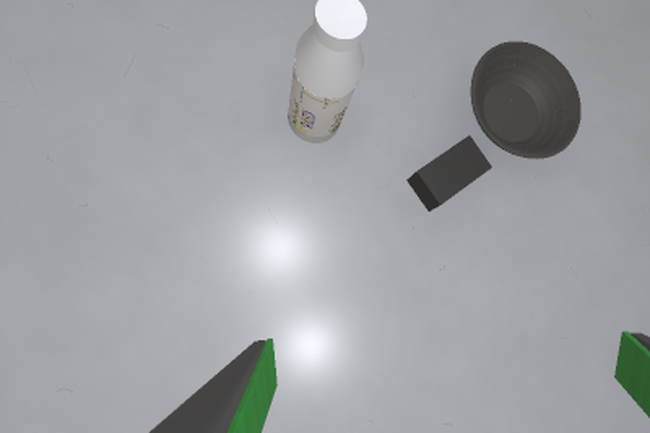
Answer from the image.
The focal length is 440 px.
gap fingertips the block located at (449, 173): 27.3cm
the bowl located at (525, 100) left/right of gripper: Right
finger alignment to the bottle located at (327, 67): Left: 5.0cm, up: 9.0cm
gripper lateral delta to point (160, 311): Left: 18.4cm
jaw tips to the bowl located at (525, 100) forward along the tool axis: 35.2cm
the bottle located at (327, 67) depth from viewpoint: 27.6cm
